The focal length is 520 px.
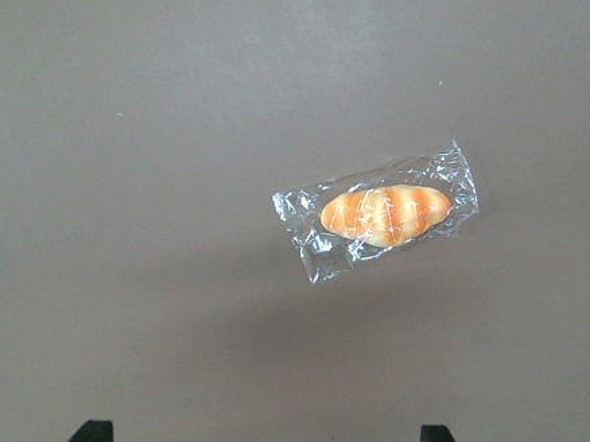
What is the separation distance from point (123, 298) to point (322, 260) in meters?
0.230

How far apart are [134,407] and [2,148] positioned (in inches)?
12.87

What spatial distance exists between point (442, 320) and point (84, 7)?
0.505 meters

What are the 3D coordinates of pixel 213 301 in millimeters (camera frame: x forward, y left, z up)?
(587, 92, -91)

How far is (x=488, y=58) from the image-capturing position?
0.536 m

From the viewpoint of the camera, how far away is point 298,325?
0.589 meters

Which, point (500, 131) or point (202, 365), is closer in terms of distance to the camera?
point (500, 131)

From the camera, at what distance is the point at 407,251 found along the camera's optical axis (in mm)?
571

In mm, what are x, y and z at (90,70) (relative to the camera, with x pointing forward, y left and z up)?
(550, 213, 156)

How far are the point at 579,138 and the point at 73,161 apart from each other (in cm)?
54.0

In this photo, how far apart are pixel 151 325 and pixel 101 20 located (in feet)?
1.083

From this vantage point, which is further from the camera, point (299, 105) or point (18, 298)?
point (18, 298)

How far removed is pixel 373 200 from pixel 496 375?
9.97 inches

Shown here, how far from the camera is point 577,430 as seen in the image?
23.58 inches

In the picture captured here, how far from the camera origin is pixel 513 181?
556 mm

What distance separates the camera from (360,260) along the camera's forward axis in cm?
57.2

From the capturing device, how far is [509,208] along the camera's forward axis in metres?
0.561

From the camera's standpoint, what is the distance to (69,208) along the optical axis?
57.6 cm

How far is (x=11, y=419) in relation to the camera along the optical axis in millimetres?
619

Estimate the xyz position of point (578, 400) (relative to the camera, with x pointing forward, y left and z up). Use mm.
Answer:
(593, -330, -209)
